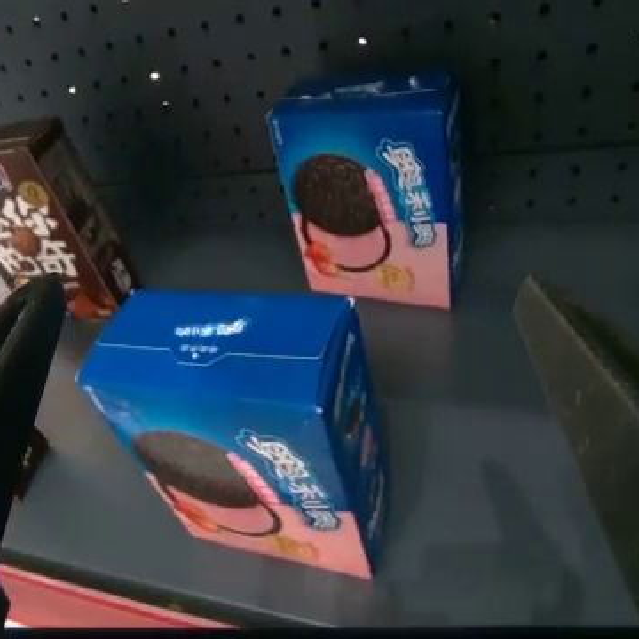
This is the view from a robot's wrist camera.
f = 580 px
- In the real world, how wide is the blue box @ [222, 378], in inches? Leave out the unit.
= 4.4
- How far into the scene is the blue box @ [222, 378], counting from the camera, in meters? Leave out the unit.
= 0.196
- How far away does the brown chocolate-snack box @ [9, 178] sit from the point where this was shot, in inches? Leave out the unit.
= 14.8
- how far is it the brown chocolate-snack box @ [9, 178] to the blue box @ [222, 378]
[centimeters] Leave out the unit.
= 25.8
